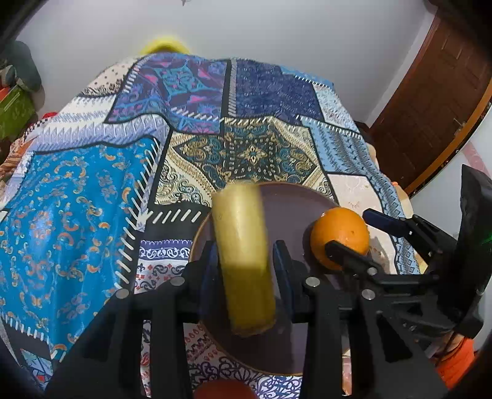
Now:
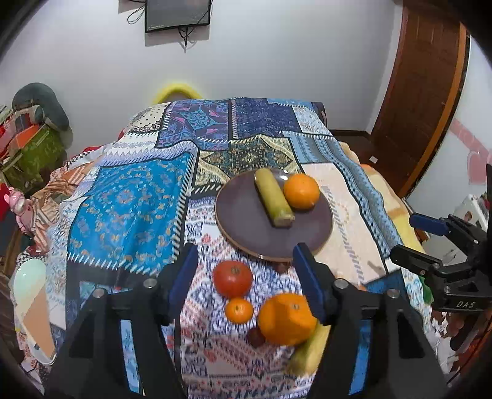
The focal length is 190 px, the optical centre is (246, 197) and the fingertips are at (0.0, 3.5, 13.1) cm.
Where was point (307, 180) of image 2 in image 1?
[357, 225]
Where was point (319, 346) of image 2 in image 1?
out of view
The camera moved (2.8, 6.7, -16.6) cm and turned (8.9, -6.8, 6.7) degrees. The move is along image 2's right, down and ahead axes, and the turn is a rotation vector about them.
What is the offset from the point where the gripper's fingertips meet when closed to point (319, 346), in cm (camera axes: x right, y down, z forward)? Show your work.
Same point in image 1: out of view, so can't triangulate
Estimated depth ≈ 14.8 cm
Right of the camera ≈ 7.9 cm
Down from the camera ≈ 16.3 cm
Offset = (right, down, depth) - fingertips = (7.9, 16.3, 14.8) - (0.0, 3.5, 13.1) = (7.9, 12.8, 1.7) cm
Between the fingers? no
